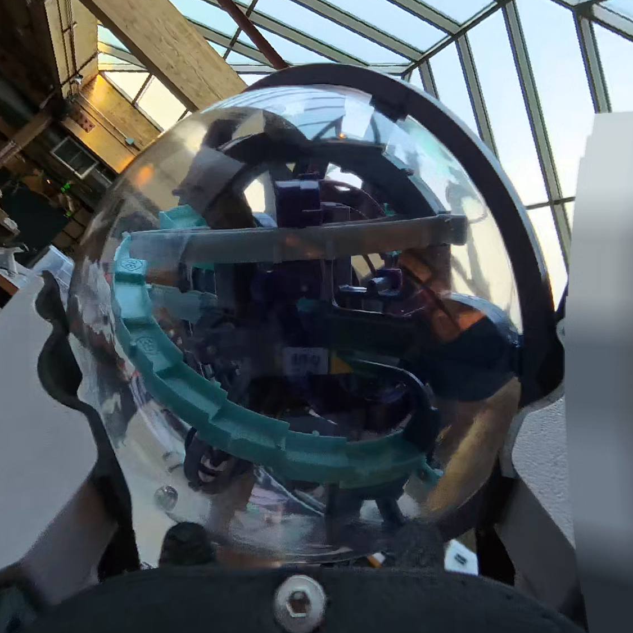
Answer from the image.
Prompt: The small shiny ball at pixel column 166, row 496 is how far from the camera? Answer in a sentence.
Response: The small shiny ball at pixel column 166, row 496 has a depth from the camera of 12.7 centimeters.

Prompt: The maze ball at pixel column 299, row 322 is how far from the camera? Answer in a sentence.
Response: The maze ball at pixel column 299, row 322 has a depth from the camera of 11.4 centimeters.

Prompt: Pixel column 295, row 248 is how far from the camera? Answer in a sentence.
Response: Pixel column 295, row 248 has a depth from the camera of 10.5 centimeters.

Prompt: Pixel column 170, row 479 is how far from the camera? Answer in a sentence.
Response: Pixel column 170, row 479 has a depth from the camera of 12.6 centimeters.

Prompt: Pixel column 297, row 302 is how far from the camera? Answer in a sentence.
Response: Pixel column 297, row 302 has a depth from the camera of 11.4 centimeters.

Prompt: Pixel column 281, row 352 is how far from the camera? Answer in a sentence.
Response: Pixel column 281, row 352 has a depth from the camera of 11.5 centimeters.

